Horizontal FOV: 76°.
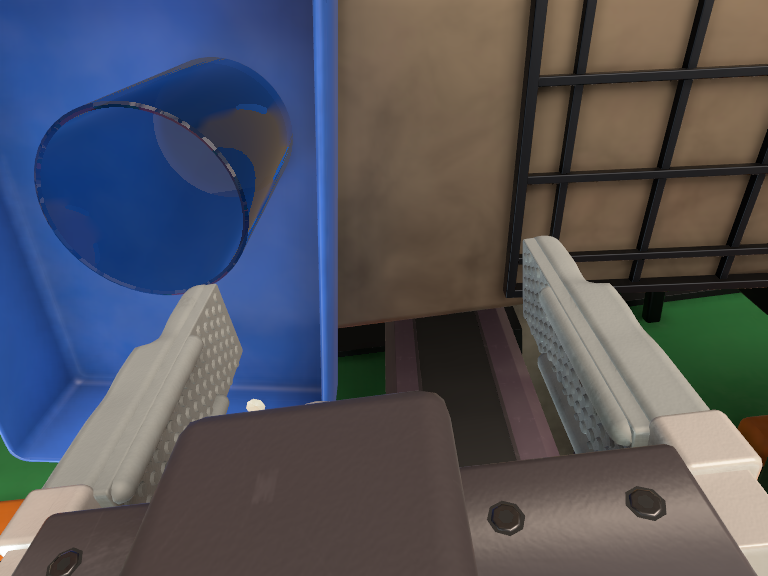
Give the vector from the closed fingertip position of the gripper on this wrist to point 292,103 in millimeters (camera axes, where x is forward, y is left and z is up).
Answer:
(158, 56, 122)

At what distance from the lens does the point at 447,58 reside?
0.308 meters

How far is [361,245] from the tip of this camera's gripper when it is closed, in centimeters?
22.2

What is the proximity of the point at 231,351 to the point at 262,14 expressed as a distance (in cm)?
22.6

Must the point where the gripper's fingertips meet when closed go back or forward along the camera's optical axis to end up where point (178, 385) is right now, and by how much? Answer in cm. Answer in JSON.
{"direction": "back", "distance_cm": 4.2}

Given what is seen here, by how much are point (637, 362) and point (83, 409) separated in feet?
1.468

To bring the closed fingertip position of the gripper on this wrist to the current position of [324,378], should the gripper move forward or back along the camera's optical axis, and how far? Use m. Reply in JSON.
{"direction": "forward", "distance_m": 0.170}

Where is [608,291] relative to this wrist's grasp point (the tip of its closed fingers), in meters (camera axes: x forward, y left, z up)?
(-0.041, -0.057, 0.002)

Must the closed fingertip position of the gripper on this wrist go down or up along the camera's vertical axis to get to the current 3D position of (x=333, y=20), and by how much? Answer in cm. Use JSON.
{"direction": "up", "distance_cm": 14.7}

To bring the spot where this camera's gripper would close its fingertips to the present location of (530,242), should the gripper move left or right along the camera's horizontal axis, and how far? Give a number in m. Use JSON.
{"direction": "right", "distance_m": 0.047}

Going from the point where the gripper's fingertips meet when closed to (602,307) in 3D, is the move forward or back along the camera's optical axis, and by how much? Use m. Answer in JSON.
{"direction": "back", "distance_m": 0.046}

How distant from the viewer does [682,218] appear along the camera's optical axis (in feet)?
1.201

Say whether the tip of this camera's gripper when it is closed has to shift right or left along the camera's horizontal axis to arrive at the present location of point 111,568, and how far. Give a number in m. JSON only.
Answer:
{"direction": "left", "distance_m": 0.034}

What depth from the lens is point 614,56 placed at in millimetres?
308

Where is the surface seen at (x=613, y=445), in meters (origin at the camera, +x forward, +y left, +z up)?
(0.094, -0.044, -0.030)

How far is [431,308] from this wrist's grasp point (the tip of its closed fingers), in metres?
0.254

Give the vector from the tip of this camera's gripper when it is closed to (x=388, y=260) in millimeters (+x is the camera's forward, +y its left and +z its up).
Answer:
(226, -7, 25)

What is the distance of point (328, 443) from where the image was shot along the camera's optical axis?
0.051 metres

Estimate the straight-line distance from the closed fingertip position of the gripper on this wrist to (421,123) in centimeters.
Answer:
20.7

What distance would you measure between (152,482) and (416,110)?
0.920 feet
